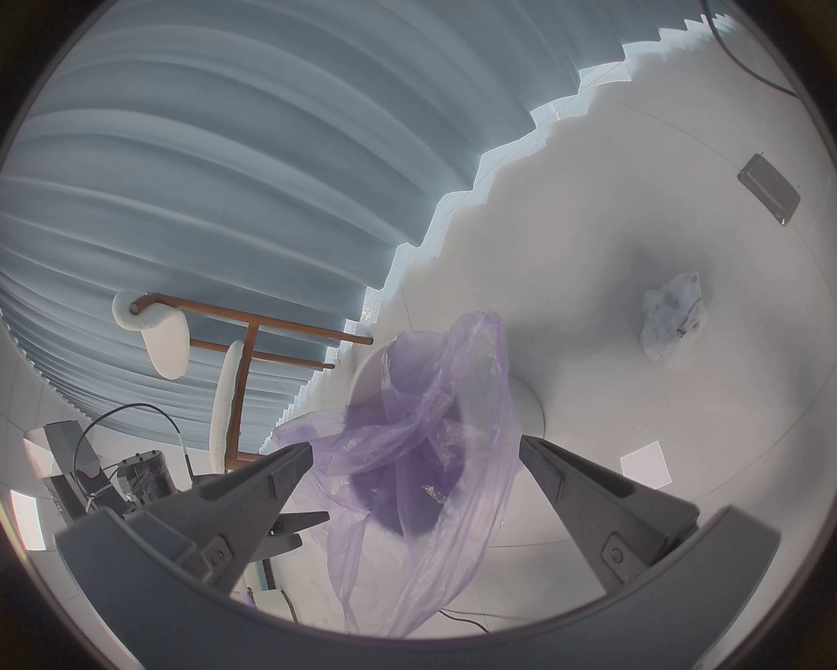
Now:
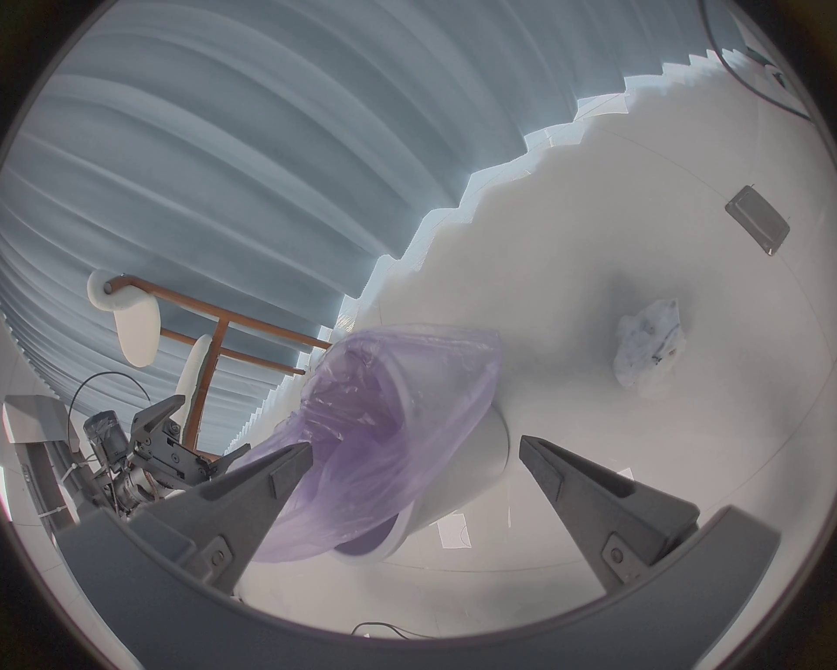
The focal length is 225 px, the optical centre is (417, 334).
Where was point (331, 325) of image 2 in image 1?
[356, 318]
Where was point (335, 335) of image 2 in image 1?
[361, 327]
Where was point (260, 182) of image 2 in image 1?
[272, 187]
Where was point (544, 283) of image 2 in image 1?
[567, 261]
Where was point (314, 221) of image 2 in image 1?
[330, 218]
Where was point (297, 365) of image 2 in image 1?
[326, 360]
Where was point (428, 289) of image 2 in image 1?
[451, 274]
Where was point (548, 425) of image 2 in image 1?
[580, 401]
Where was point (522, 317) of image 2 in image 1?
[548, 296]
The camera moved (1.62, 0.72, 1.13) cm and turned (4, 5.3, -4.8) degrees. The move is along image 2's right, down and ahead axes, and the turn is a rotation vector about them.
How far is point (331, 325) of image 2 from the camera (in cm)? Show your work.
Match in image 1: (356, 318)
Lens distortion: small
Corrected for the turn = (356, 318) rotated by (-4, -5.3, 4.8) degrees = (334, 327)
Disparity in x = 334 - 331 = 3 px, too small to triangulate
Depth by eye ≈ 79.4 cm
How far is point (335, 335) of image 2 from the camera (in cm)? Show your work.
Match in image 1: (361, 327)
Lens distortion: small
Corrected for the turn = (361, 327) rotated by (-4, -5.3, 4.8) degrees = (339, 337)
Disparity in x = 339 - 335 = 4 px, too small to triangulate
Depth by eye ≈ 80.7 cm
